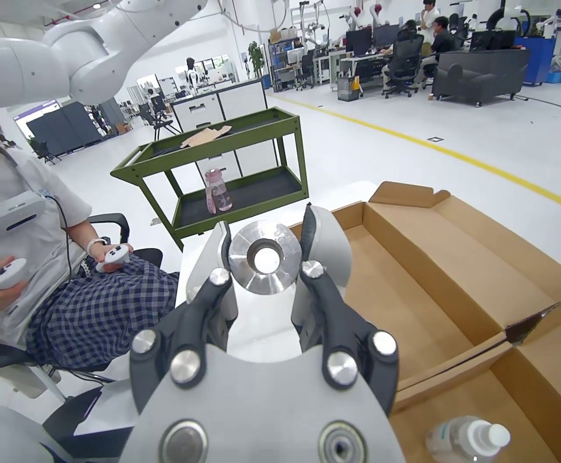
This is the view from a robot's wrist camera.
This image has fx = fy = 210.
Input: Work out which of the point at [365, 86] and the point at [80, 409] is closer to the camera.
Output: The point at [80, 409].
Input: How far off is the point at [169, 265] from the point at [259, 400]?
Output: Roughly 1594 millimetres.
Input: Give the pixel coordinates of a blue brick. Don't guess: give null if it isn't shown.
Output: null
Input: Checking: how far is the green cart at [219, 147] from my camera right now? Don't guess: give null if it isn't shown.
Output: Roughly 775 millimetres.
